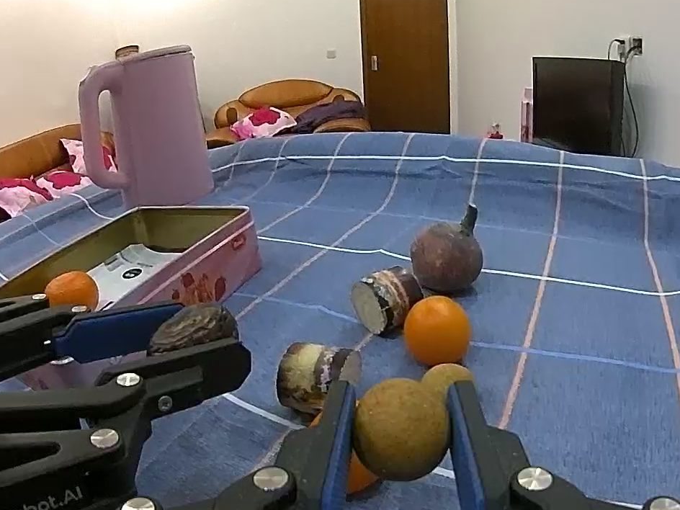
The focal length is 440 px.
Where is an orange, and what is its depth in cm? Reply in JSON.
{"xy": [437, 328], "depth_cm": 21.9}
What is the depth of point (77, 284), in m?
0.262
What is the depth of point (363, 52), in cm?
402.2
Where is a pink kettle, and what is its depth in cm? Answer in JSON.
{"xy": [161, 146], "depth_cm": 49.6}
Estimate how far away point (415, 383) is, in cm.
11.3
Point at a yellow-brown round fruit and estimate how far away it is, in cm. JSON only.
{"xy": [401, 419], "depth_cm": 10.3}
